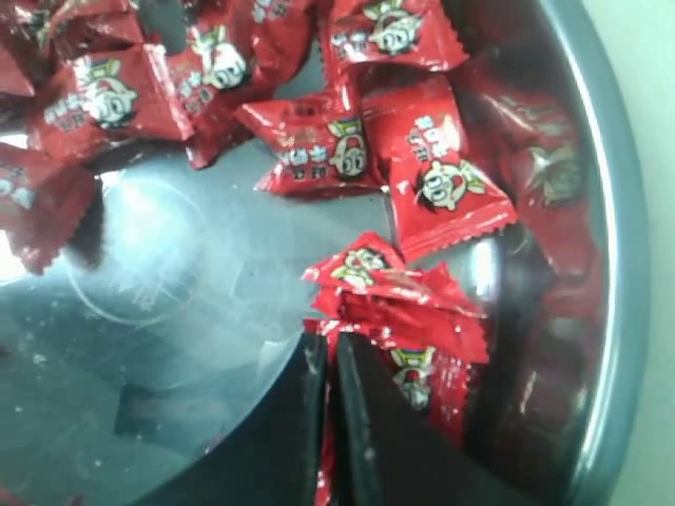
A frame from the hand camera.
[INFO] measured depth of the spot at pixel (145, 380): 6 in
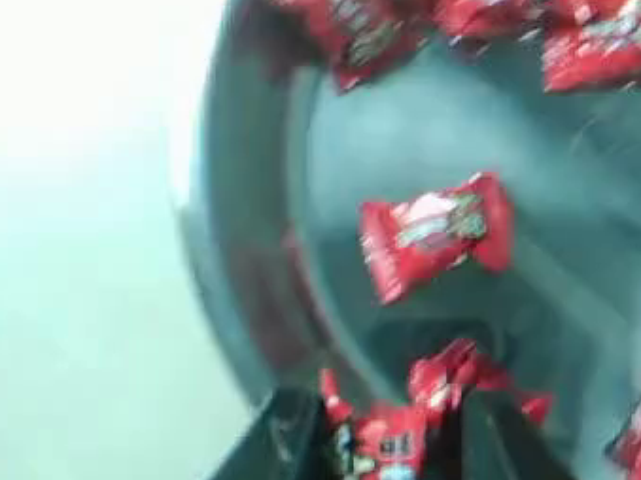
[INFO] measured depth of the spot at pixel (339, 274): 10 in
